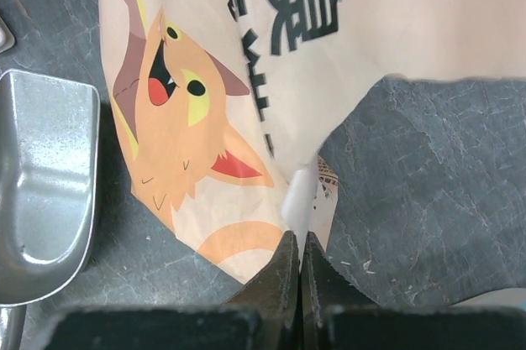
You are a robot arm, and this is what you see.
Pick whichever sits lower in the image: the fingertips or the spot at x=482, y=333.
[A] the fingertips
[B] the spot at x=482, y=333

B

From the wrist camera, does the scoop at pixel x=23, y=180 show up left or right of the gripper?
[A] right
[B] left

B

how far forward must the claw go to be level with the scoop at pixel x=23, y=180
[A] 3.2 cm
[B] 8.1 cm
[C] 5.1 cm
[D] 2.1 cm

B

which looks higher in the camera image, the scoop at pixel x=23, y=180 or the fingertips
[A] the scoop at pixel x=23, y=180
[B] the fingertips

A

